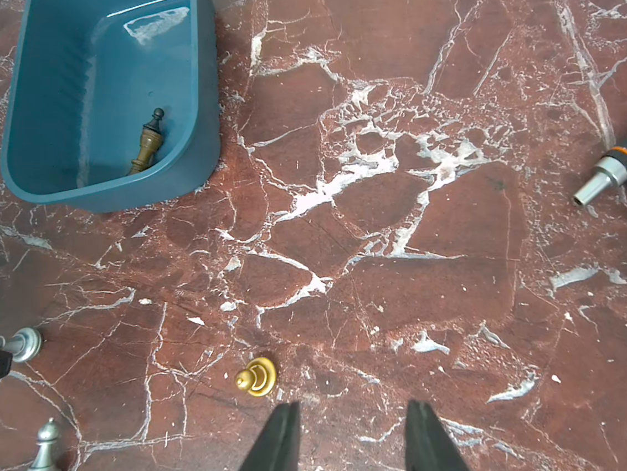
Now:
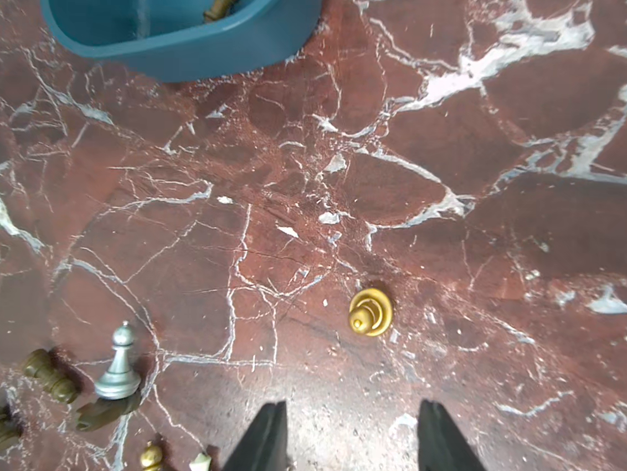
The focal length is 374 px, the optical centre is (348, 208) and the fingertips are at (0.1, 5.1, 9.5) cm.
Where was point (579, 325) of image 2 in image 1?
[408, 364]
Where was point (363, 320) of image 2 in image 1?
[250, 382]
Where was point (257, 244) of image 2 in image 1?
[171, 334]
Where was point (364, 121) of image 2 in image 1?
[253, 230]
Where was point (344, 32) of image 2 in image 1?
[237, 168]
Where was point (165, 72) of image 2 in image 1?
[100, 207]
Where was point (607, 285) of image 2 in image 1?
[423, 330]
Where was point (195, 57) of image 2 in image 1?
[122, 196]
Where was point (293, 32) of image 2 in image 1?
[196, 173]
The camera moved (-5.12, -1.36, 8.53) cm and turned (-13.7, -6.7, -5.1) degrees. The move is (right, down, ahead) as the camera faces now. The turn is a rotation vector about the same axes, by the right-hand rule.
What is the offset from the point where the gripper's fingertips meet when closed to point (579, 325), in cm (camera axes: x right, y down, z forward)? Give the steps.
Match in image 1: (408, 364)
Lens distortion: small
Without the rotation = (408, 364) rotated by (13.7, 6.7, 5.1) degrees = (439, 275)
Shift in x = 439 - 579 = -140 px
Pixels from centre = 439 - 348 = 91 px
Depth = (focal length * move right - pixels from centre * move ahead) / shift = (374 * (-5.12) - 91 * 8.53) / (-140) = (-1914.88 - 776.23) / (-140) = -2691.11 / (-140) = 19.2 cm
Right of the camera ~ 11.9 cm
Down from the camera ~ 5.6 cm
From the fingertips = (right, down, depth) - fingertips = (11.9, 5.6, 19.2) - (0.1, 5.1, 9.5) = (11.8, 0.5, 9.7) cm
Would closing now pinch that exact spot? no
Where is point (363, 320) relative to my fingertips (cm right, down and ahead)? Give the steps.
Match in image 1: (250, 382)
Lens distortion: small
Without the rotation = (250, 382) rotated by (13.7, 6.7, 5.1) degrees = (291, 273)
Shift in x = 291 - 363 = -72 px
Pixels from centre = 291 - 348 = -57 px
Depth = (focal length * move right - pixels from centre * move ahead) / shift = (374 * (-5.12) - (-57) * 8.53) / (-72) = (-1914.88 - (-486.21)) / (-72) = -1428.67 / (-72) = 19.8 cm
Right of the camera ~ 0.8 cm
Down from the camera ~ 5.5 cm
From the fingertips = (right, down, depth) - fingertips = (0.8, 5.5, 19.8) - (0.1, 5.1, 9.5) = (0.7, 0.4, 10.3) cm
Would closing now pinch that exact spot? no
